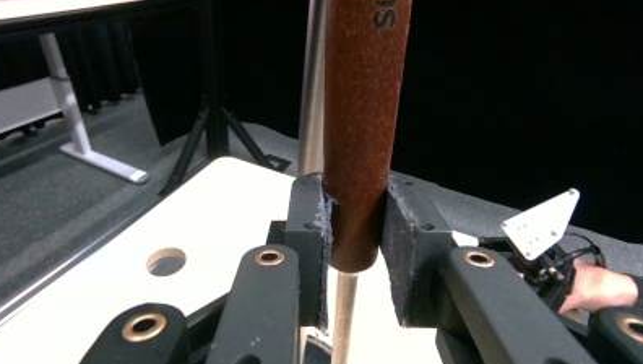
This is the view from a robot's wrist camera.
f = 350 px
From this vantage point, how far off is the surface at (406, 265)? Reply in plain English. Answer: Along the camera's viewing axis, the surface at (406, 265) is 3.2 inches out.
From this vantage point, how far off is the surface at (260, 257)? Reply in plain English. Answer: Along the camera's viewing axis, the surface at (260, 257) is 2.8 inches out.
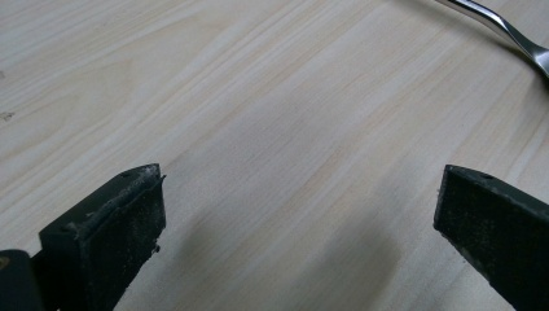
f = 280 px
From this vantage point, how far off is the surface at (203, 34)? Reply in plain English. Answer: Along the camera's viewing axis, the surface at (203, 34) is 6.2 inches out.
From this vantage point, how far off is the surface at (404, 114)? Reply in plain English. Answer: Along the camera's viewing axis, the surface at (404, 114) is 5.4 inches out.
